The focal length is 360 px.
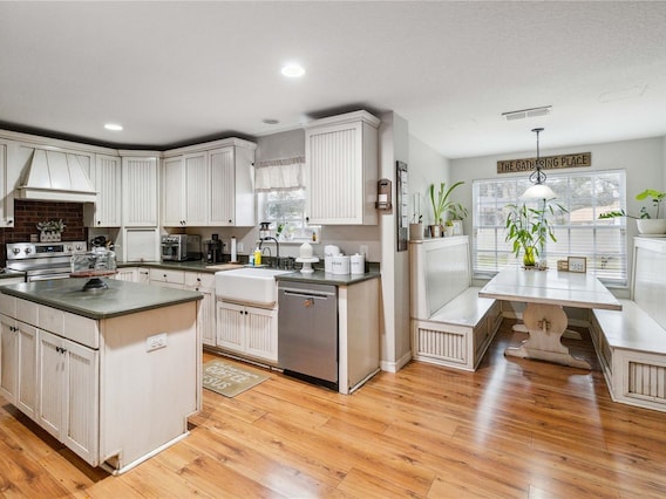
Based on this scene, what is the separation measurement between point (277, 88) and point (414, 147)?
2058 mm

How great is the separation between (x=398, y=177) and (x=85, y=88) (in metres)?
2.73

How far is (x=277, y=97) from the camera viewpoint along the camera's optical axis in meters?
3.11

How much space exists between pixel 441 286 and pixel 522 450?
2185mm

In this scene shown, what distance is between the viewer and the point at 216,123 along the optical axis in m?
3.87

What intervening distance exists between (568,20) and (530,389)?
8.97ft

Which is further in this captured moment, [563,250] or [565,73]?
[563,250]

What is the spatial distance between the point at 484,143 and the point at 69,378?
4.87 meters

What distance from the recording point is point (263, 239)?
14.3ft

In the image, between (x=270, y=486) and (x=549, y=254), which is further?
(x=549, y=254)

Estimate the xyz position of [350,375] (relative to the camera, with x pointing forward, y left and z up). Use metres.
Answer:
(3.06, -0.14, -1.06)

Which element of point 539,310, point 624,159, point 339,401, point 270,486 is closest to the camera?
point 270,486

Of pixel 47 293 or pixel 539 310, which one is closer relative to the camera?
pixel 47 293

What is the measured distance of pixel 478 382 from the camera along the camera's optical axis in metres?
3.28

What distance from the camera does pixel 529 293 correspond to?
10.8 ft

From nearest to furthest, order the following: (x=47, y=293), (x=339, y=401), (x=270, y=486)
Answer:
1. (x=270, y=486)
2. (x=47, y=293)
3. (x=339, y=401)

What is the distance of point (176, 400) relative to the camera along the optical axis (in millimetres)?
2323

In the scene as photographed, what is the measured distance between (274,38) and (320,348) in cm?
232

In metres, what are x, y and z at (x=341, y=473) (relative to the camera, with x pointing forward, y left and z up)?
(2.05, -0.05, -1.26)

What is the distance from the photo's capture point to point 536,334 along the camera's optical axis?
12.7 feet

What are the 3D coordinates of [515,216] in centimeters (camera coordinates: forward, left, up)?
(540, -268, 49)

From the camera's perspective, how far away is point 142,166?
189 inches

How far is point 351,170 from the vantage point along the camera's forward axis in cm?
331
